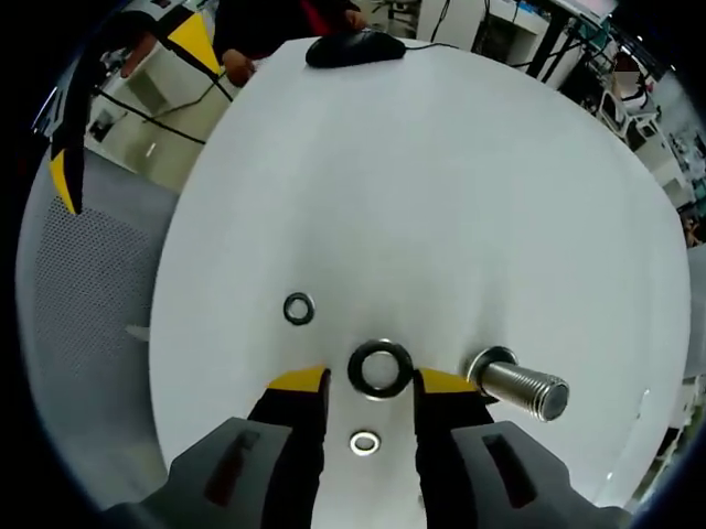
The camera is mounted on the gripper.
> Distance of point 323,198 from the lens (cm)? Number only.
14.5
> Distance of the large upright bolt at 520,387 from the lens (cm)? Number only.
7.1
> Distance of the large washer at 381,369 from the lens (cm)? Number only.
12.3
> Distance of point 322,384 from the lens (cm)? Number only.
8.9
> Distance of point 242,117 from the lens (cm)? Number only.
16.8
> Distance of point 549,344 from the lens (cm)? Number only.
12.0
